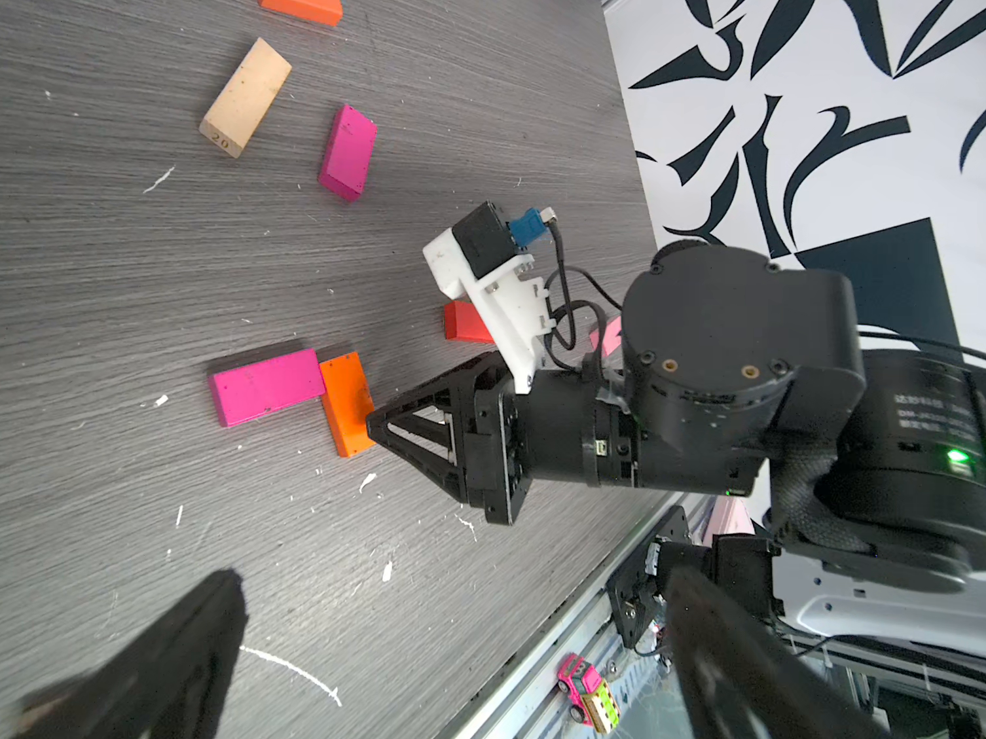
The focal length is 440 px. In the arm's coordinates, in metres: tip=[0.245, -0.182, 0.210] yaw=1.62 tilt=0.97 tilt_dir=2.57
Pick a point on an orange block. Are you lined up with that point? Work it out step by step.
Orange block: at (347, 398)
Going straight down, the gripper lands at: (211, 526)
Offset right in the picture ≈ 0.069 m
Offset up in the picture ≈ 0.071 m
Picture right, in the arm's axes = (cos(yaw), sin(yaw)) = (cos(1.62), sin(1.62)) = (-0.049, 0.999)
Picture up, in the arm's axes = (-sin(yaw), cos(yaw)) = (-0.999, -0.049)
Move = offset right * picture right + offset up * picture up = 0.069 * (-0.049, 0.999) + 0.071 * (-0.999, -0.049) = (-0.074, 0.065) m
Goal = tip + move = (0.245, -0.182) + (-0.074, 0.065) = (0.171, -0.117) m
Distance to move = sqrt((-0.074)^2 + 0.065^2) = 0.098 m
Lined up (within 0.02 m)? 0.098 >= 0.02, so no
